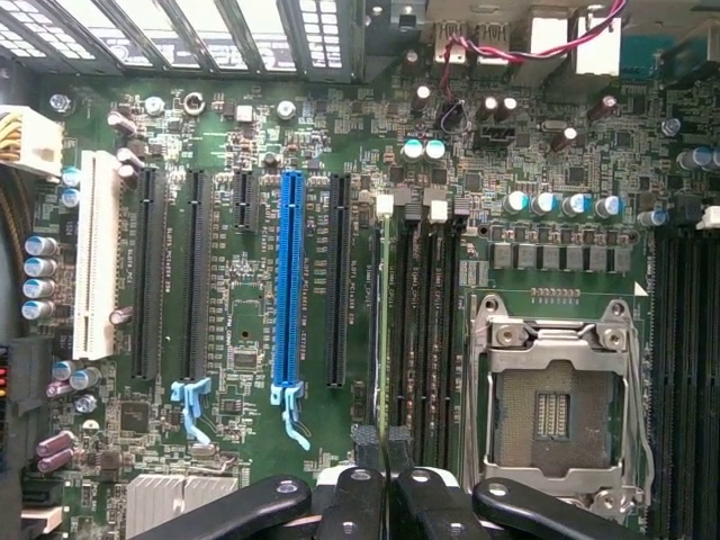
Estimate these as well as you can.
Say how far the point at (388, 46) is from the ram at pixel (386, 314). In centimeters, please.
11.6 centimeters
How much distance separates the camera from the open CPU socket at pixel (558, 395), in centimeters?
19.4 centimeters
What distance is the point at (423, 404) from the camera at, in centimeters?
19.4 centimeters
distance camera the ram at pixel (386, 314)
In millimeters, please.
184 millimeters
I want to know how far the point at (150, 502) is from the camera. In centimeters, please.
18.5 centimeters
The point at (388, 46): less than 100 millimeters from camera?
no
